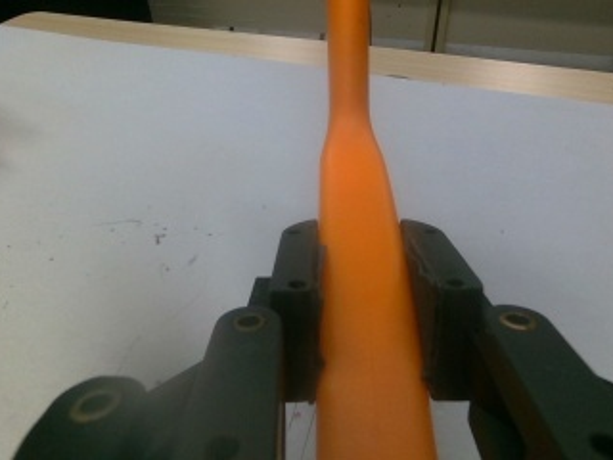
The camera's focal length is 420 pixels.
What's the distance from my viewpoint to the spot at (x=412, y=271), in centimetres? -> Approximately 9.2 cm
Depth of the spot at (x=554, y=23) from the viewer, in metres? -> Approximately 1.196 m
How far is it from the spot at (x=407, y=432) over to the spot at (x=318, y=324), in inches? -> Approximately 1.0 in
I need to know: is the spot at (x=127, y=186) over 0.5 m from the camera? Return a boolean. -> False
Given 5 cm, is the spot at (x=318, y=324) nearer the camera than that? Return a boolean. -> False
